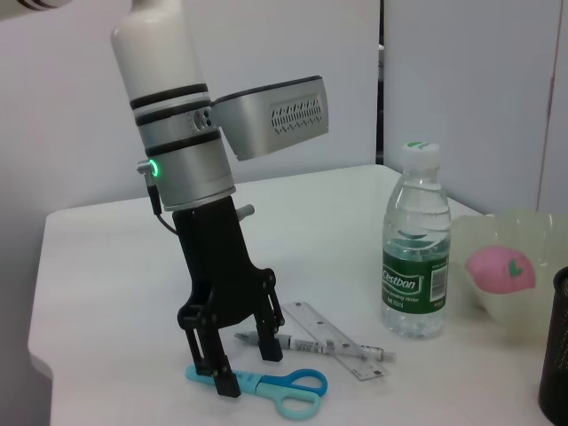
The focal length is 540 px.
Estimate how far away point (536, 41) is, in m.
0.644
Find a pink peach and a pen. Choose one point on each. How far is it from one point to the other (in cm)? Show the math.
Pink peach: pixel (501, 269), depth ≈ 51.7 cm
Pen: pixel (307, 345), depth ≈ 48.7 cm
Offset in the image plane ≈ 19.8 cm
Depth offset = 51.7 − 48.7 = 3.0 cm
Distance = √(offset in the image plane² + depth offset²) = √(19.8² + 3.0²) = 20.0 cm
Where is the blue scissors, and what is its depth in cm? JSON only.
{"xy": [284, 387], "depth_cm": 43.6}
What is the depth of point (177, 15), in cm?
38.0
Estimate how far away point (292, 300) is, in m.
0.579
